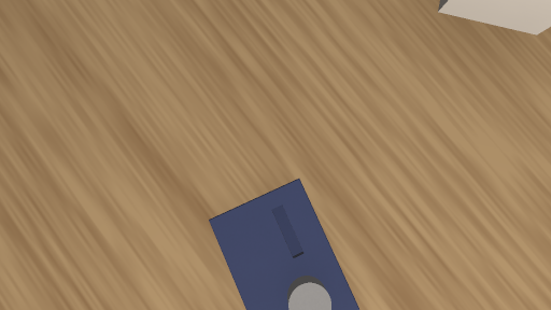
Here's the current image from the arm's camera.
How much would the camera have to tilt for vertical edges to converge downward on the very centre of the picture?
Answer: Approx. 6 degrees.
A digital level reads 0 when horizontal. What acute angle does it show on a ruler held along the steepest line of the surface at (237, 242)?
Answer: Approx. 0 degrees.
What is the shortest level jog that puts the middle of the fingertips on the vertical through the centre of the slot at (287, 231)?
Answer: Approx. 0.03 m.
